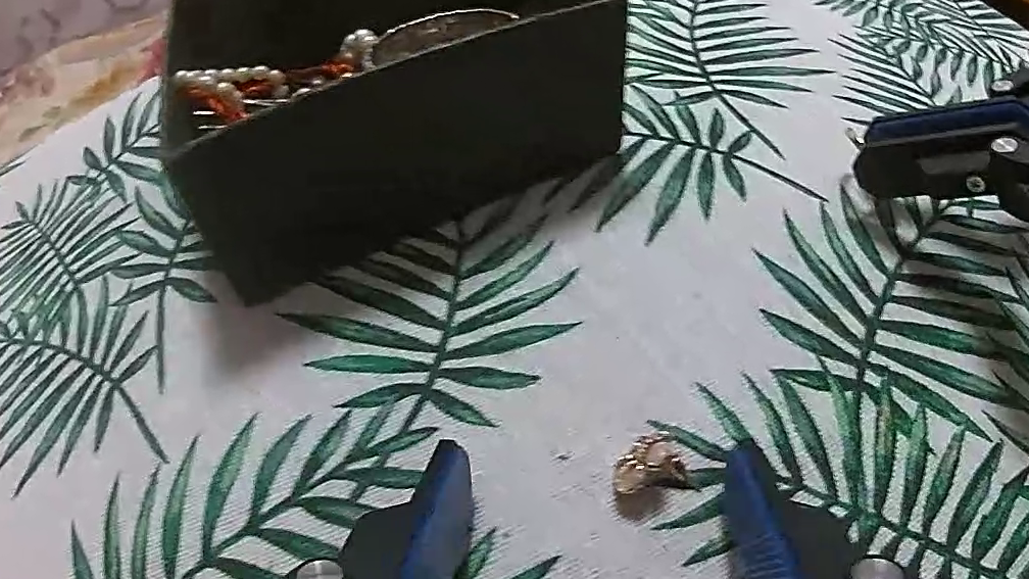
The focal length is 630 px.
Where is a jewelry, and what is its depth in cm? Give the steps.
Pixel: (652, 461)
Edges: (613, 469), (683, 459)
Apparent size = sqrt((683 - 613)^2 + (469 - 459)^2) = 71 px
True size ≈ 1.5 cm
Distance = focal length * true size / apparent size = 630 * 1.5 / 71 = 13.3 cm
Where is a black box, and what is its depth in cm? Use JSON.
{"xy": [290, 194], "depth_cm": 14.1}
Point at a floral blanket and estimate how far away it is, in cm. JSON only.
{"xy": [68, 429], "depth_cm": 13.0}
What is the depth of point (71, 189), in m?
0.198
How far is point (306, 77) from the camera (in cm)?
19.7
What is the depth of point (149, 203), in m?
0.189
